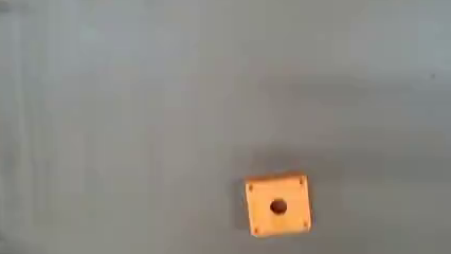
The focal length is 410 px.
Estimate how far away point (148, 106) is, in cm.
52.2
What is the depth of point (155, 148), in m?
0.533
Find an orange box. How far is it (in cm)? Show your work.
Pixel: (277, 199)
Edge pixels: (248, 208), (308, 201)
Span in pixels = sqrt((308 - 248)**2 + (208 - 201)**2) = 60 px
True span ~ 7.5 cm
Depth = focal length * true span / span in pixels = 410 * 7.5 / 60 = 51.2 cm
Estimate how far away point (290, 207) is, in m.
0.516
